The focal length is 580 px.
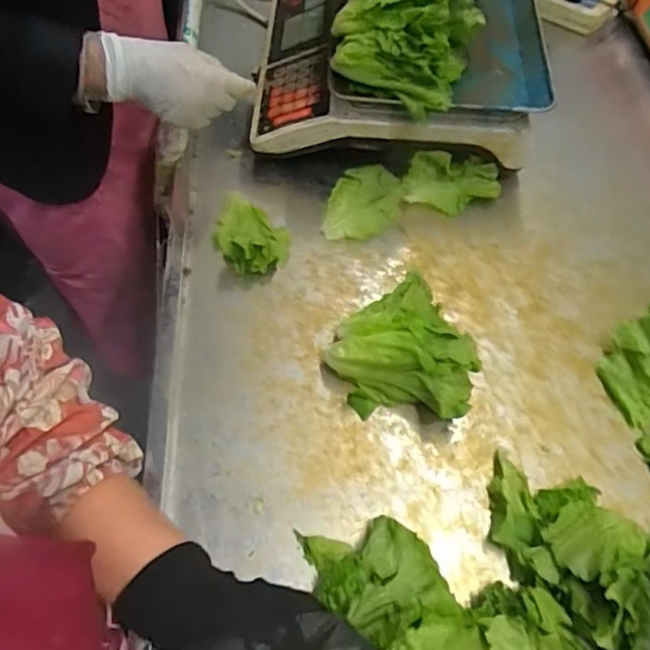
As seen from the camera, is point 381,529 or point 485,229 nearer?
point 381,529

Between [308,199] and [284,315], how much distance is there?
6.07 inches

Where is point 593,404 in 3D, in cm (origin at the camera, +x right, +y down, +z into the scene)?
(24.8, 7.3, 57.0)

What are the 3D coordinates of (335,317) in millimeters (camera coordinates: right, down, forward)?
(10, -8, 596)

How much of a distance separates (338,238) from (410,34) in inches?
8.45

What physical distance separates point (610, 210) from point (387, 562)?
46.6 cm

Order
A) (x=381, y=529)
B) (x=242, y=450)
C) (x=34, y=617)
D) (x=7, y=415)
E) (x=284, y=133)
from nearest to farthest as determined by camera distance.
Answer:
(x=34, y=617) → (x=7, y=415) → (x=381, y=529) → (x=242, y=450) → (x=284, y=133)

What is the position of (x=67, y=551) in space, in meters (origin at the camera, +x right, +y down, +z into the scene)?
(-0.107, 0.094, 0.239)

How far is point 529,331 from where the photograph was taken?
0.608m

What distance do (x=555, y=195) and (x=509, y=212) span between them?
0.210 ft

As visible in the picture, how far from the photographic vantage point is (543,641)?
0.444 metres

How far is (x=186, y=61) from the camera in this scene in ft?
1.718

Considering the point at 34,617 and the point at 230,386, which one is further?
the point at 230,386

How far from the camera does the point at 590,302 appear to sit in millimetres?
617

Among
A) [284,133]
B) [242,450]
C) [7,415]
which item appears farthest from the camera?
[284,133]

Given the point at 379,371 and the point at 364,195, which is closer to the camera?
the point at 379,371

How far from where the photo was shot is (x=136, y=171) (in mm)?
725

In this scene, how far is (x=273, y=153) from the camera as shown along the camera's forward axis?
661 mm

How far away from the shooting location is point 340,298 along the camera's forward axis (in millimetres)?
609

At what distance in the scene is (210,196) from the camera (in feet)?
2.167

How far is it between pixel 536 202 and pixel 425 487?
0.357m

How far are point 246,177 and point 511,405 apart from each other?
15.13 inches

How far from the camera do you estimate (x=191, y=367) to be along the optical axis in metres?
0.567
